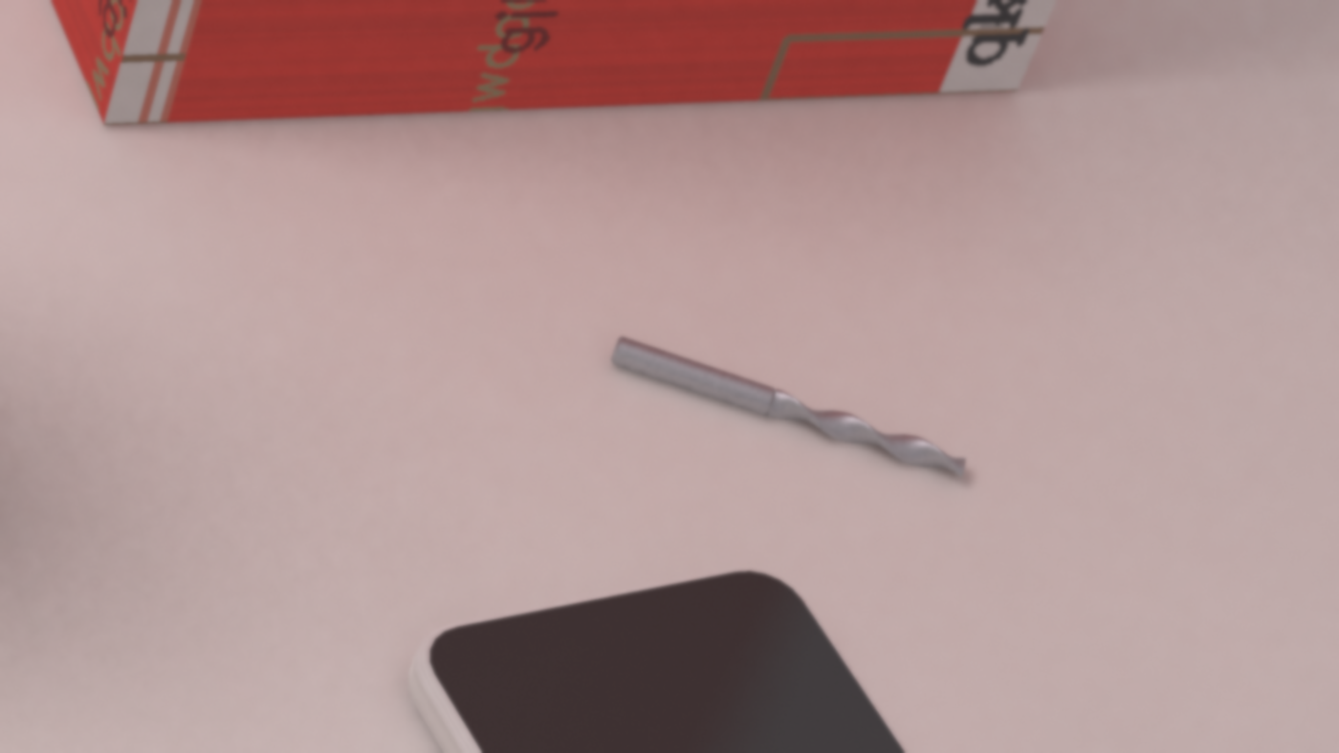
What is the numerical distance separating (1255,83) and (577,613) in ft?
0.816

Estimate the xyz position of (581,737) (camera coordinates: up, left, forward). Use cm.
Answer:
(-5.9, 1.4, 79.8)

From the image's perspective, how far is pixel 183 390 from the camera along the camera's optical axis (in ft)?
2.767

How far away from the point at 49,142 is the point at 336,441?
8.4cm

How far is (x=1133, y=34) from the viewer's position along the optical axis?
3.287 ft

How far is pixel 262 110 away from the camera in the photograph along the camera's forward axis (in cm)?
90.0

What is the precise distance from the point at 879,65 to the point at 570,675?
0.192 metres

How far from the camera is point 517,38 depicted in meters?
0.911

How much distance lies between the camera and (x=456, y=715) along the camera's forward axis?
31.26 inches

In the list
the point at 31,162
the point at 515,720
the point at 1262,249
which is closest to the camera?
the point at 515,720

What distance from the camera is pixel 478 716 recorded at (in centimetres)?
79.5

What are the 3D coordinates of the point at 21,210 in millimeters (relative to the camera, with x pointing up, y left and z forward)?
(30, 115, 865)

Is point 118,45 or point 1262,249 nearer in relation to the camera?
point 118,45

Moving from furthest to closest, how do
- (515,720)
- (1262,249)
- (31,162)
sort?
(1262,249) → (31,162) → (515,720)

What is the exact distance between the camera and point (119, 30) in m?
0.877

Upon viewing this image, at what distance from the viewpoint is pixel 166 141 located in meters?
0.890

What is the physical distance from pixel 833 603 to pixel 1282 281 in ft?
0.494

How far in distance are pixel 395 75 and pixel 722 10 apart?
0.066m

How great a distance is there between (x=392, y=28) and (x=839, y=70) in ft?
0.328

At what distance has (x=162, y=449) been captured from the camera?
32.73 inches

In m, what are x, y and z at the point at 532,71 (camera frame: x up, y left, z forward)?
(0.058, 0.026, 0.919)

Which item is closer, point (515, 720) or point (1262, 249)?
point (515, 720)

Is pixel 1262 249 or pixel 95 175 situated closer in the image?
pixel 95 175
